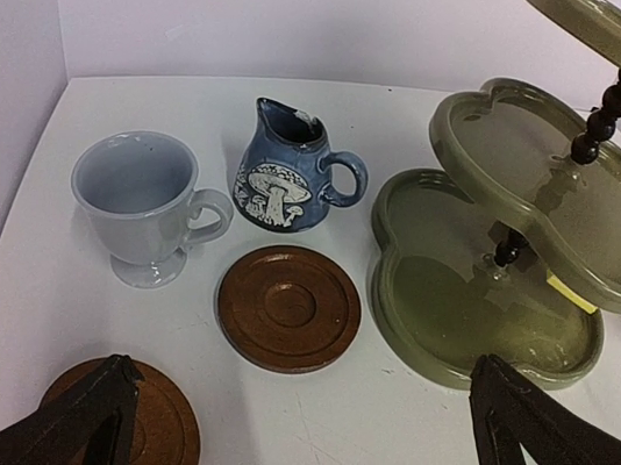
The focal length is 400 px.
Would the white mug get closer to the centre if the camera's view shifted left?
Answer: Yes.
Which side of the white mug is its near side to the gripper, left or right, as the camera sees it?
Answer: Right.
